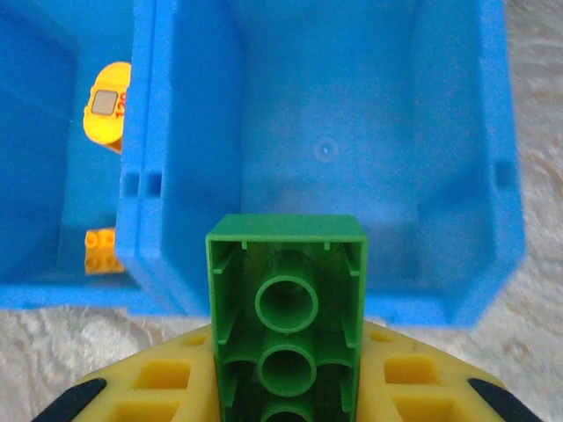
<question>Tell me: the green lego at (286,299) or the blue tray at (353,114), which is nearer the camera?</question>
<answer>The green lego</answer>
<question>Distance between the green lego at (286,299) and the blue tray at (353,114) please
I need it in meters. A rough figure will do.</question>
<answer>Approximately 0.20 m</answer>
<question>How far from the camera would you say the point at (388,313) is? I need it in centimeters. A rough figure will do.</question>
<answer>Approximately 18 cm</answer>
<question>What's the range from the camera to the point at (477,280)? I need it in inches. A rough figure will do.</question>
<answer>Approximately 6 in</answer>
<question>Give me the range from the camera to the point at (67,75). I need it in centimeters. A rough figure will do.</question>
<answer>Approximately 28 cm</answer>
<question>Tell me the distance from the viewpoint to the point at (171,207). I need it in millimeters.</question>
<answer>Approximately 154 mm</answer>
